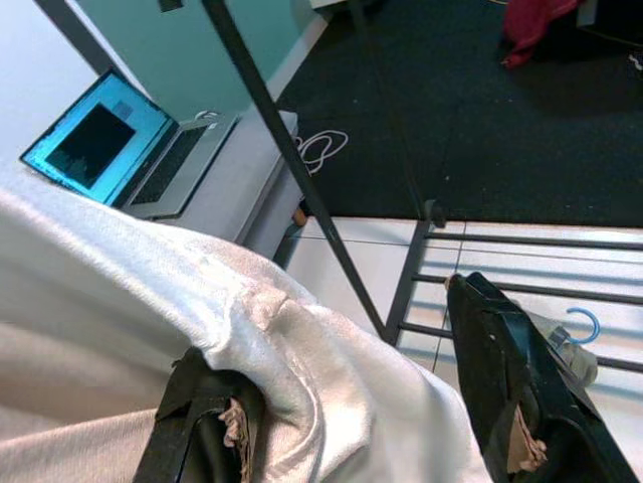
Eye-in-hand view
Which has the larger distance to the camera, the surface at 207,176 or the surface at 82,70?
the surface at 82,70
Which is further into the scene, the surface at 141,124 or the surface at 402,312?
the surface at 141,124
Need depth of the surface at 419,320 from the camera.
0.902m
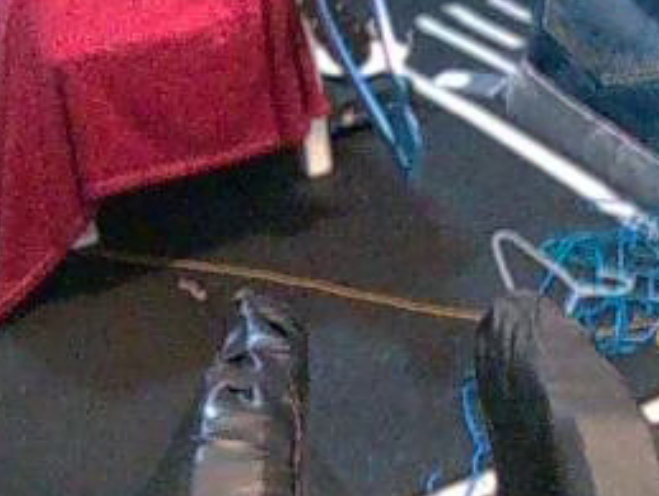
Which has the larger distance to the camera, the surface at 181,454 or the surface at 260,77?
the surface at 260,77
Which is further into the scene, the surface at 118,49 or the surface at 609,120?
the surface at 118,49
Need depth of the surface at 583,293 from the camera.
1.573m
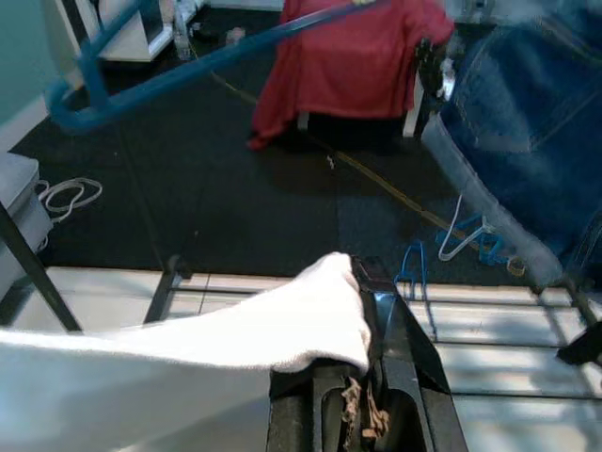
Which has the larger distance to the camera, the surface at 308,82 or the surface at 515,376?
the surface at 308,82
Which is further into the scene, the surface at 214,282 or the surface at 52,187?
the surface at 52,187
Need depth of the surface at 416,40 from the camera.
1.222m
